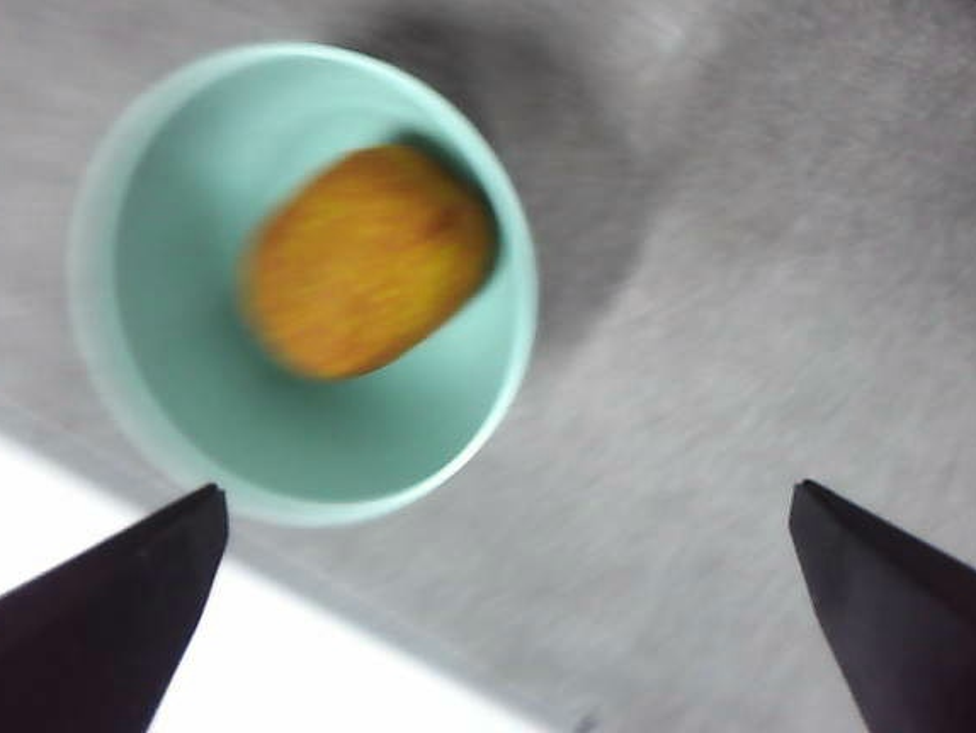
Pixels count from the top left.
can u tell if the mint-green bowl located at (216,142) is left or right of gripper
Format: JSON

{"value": "left"}

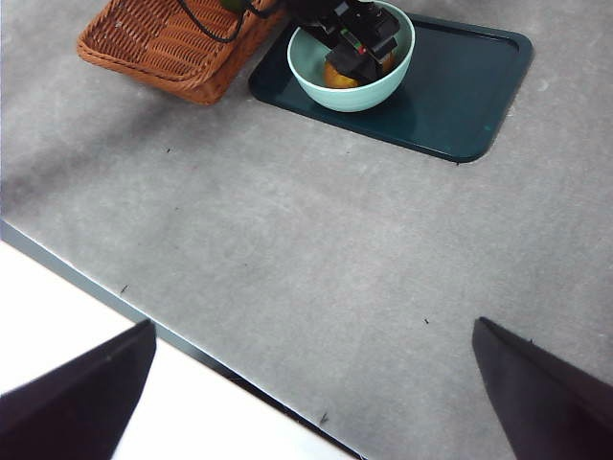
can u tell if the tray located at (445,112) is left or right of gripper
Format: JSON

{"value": "right"}

